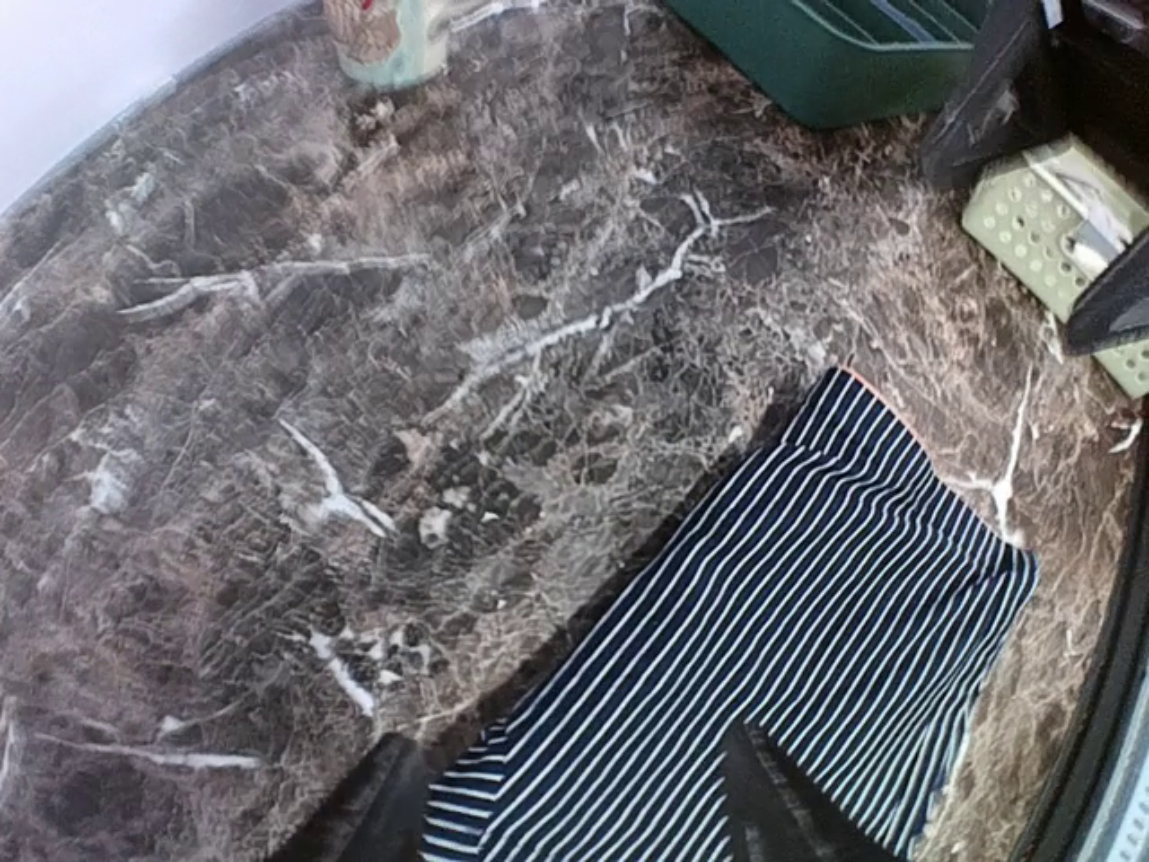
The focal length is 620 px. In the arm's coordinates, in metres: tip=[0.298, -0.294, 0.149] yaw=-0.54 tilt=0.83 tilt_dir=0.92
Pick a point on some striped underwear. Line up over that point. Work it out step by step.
Striped underwear: pixel (828, 609)
Going straight down, the gripper lands at: (530, 720)
Offset right in the image ≈ 0.123 m
Offset up in the image ≈ 0.038 m
Image right, in the arm's axes = (cos(yaw), sin(yaw)) = (cos(-0.54), sin(-0.54)) = (0.858, -0.514)
Image up, in the arm's axes = (-sin(yaw), cos(yaw)) = (0.514, 0.858)
Move = offset right * image right + offset up * image up = 0.123 * (0.858, -0.514) + 0.038 * (0.514, 0.858) = (0.125, -0.031) m
Goal = tip + move = (0.298, -0.294) + (0.125, -0.031) = (0.423, -0.325) m
Distance to move = sqrt(0.125^2 + (-0.031)^2) = 0.129 m
Lined up already (within 0.02 m)? 0.129 >= 0.02, so no
